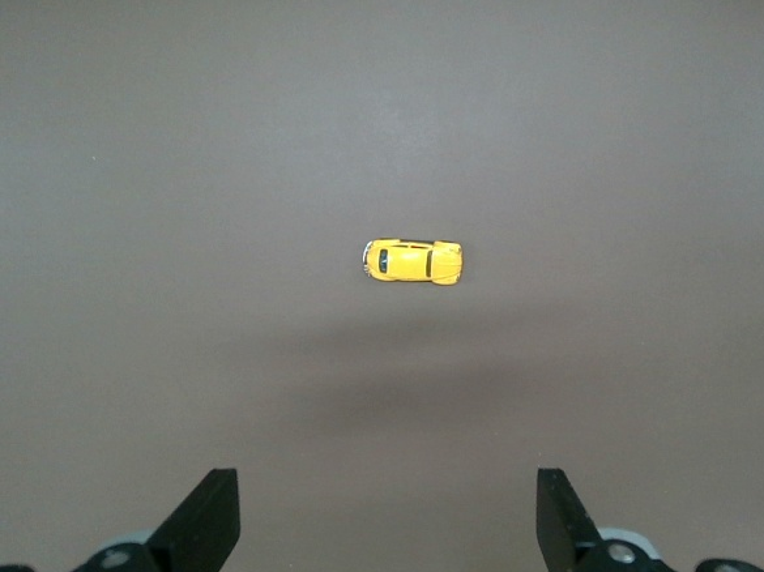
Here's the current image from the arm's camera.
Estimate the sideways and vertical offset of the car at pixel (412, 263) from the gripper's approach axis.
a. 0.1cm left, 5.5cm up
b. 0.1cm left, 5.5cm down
a. 0.1cm left, 5.5cm up
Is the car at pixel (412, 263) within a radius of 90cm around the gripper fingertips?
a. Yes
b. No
a. Yes
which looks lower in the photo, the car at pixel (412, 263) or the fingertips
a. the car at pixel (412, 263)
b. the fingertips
b. the fingertips
